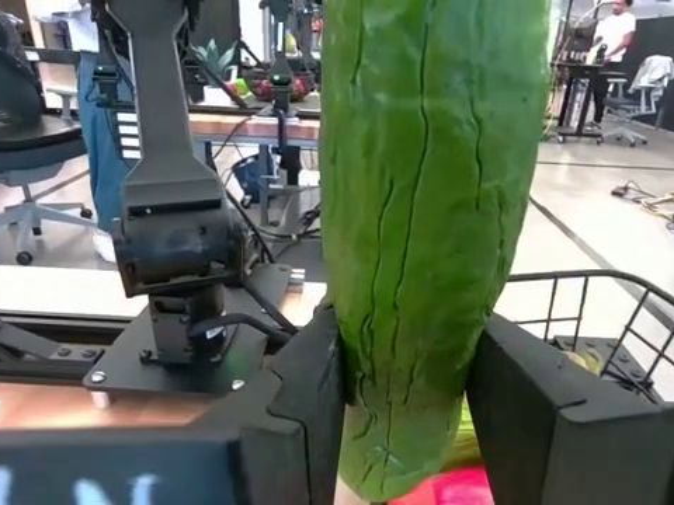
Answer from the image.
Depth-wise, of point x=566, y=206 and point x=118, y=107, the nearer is point x=118, y=107.
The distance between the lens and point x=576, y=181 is 423.4cm.
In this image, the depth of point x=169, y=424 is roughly 33.9cm.
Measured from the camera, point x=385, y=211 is 7.3cm away.
